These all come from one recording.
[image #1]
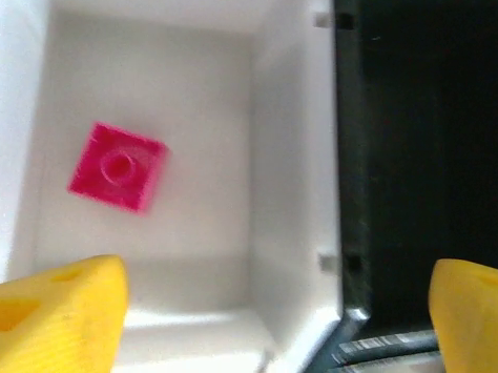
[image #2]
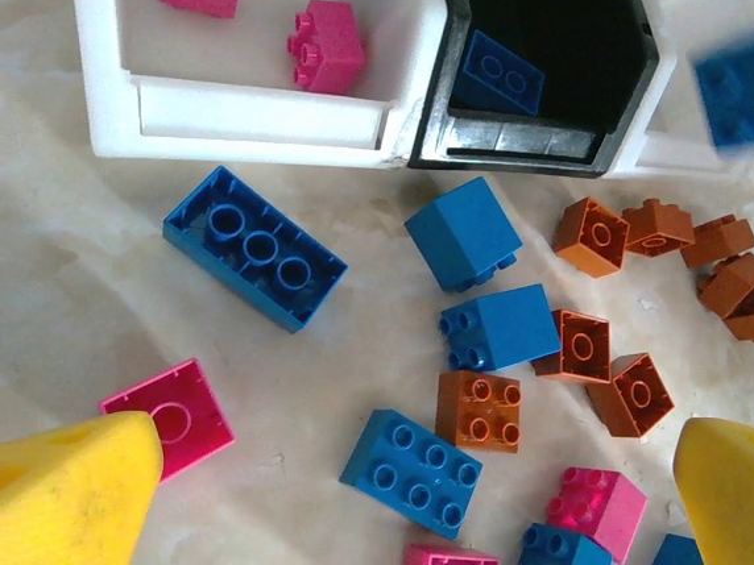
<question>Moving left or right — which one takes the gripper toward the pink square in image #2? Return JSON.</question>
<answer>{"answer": "right"}</answer>
